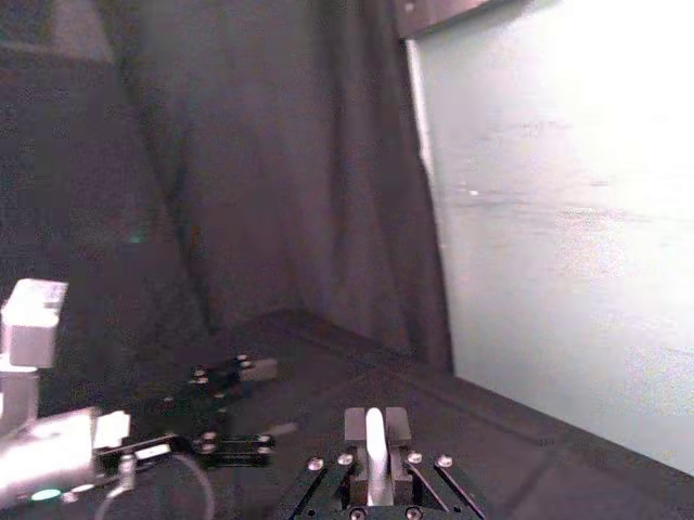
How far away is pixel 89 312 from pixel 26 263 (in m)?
0.12

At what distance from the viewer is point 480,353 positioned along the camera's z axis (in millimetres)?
902

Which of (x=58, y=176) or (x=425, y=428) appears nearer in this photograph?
(x=425, y=428)

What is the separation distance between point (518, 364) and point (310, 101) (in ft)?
2.10

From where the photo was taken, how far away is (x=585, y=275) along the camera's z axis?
0.68m

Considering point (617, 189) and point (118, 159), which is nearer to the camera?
point (617, 189)

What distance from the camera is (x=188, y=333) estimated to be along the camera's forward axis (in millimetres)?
786

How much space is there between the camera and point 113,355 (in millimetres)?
725

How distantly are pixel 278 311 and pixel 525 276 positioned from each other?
478mm

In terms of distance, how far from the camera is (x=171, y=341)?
771mm

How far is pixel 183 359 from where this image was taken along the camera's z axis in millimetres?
730

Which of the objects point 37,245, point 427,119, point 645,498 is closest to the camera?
point 645,498

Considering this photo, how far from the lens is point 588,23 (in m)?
0.57

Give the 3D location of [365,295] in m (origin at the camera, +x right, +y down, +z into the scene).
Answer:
(0.042, 0.073, 0.912)

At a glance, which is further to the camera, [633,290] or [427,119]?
[427,119]

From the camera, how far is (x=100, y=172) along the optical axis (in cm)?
66.2

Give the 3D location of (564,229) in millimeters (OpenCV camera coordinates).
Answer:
(350, -51, 681)

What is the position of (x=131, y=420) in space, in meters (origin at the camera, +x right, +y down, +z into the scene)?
(-0.174, 0.130, 0.343)

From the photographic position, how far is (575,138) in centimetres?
62.8

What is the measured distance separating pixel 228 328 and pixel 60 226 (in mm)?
329

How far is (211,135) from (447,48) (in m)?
0.44

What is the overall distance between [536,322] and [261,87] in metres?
0.65

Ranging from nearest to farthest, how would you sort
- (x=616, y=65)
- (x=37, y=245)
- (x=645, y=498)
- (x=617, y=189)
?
(x=645, y=498) < (x=616, y=65) < (x=617, y=189) < (x=37, y=245)
